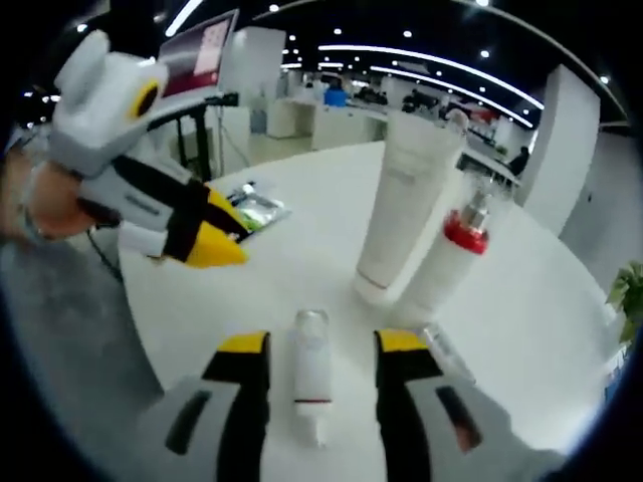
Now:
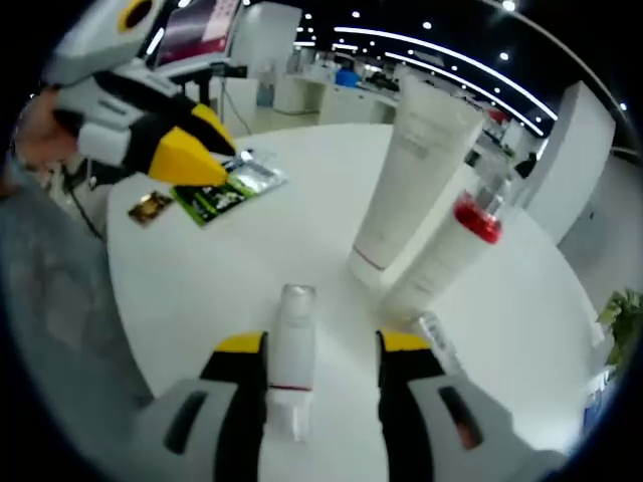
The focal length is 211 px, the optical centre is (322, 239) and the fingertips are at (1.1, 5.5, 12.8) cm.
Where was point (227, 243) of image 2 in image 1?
[240, 275]
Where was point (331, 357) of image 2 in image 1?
[345, 373]
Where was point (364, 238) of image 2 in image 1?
[365, 262]
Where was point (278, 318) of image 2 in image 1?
[295, 341]
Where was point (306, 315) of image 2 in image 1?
[320, 337]
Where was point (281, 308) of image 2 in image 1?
[297, 332]
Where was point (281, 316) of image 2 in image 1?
[298, 339]
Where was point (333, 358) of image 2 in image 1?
[347, 373]
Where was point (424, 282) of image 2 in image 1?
[425, 296]
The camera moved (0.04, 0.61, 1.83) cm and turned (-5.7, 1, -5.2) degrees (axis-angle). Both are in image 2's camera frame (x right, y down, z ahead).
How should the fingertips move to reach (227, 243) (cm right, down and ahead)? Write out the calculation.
Same point in image 1: (240, 275)
Lens distortion: small
With the camera's turn undone = (240, 275) rotated by (5.7, -1, 5.2) degrees = (235, 246)
Parallax in x = 235 - 227 = 8 px, too small to triangulate
Depth by eye: about 21.1 cm
Right of the camera: about -10.2 cm
Down from the camera: about 0.4 cm
Offset = (right, down, depth) - fingertips = (-10.2, 0.4, 21.1) - (1.1, 5.5, 12.8) = (-11.3, -5.1, 8.3) cm
Between the fingers? no
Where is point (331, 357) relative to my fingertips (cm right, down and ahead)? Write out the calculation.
Same point in image 1: (345, 373)
Lens distortion: too large to triangulate
Depth by eye: about 15.2 cm
Right of the camera: about 0.7 cm
Down from the camera: about 9.6 cm
Offset = (right, down, depth) - fingertips = (0.7, 9.6, 15.2) - (1.1, 5.5, 12.8) = (-0.4, 4.1, 2.4) cm
Between the fingers? no
